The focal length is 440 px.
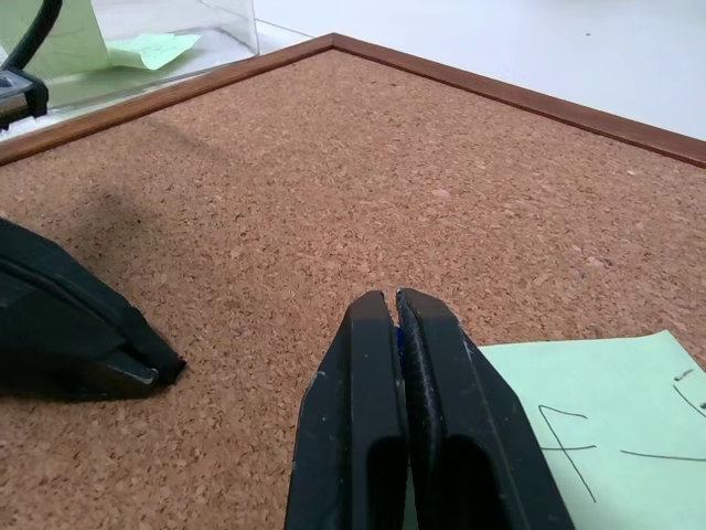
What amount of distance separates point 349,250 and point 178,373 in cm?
6.0

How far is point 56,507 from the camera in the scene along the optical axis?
0.08 metres

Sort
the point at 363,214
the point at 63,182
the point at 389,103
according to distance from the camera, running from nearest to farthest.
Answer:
the point at 363,214, the point at 63,182, the point at 389,103

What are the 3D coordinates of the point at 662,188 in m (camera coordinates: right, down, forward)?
(0.113, -0.028, 0.154)

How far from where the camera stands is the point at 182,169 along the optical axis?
171mm

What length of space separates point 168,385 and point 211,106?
0.16 metres

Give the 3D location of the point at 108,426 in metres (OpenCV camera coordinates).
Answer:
(-0.052, 0.036, 0.095)

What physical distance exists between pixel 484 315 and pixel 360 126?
0.11 meters

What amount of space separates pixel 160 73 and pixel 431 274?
0.23 m

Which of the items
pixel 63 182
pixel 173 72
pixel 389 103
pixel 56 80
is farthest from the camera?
pixel 173 72

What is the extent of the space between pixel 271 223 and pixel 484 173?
0.08 metres

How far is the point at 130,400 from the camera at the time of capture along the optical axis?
9.9 centimetres

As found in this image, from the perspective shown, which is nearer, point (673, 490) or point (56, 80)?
point (673, 490)

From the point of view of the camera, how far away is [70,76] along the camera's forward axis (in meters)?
0.25

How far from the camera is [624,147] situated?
0.17 meters

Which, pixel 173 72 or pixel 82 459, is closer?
pixel 82 459

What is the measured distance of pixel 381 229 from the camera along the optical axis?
0.14 meters

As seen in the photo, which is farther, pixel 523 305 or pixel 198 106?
pixel 198 106

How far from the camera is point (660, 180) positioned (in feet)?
0.52

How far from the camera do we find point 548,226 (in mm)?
140

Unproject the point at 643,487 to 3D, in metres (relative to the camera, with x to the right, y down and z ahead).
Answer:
(0.057, 0.043, 0.082)

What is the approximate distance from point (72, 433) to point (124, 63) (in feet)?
0.78

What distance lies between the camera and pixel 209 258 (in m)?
0.13
